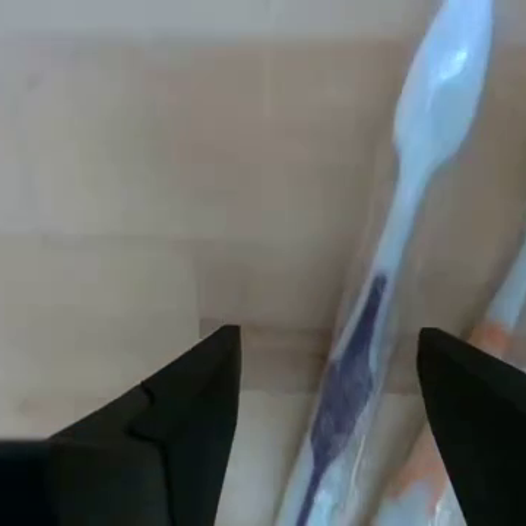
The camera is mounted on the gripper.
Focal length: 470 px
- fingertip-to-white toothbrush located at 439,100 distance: 6cm
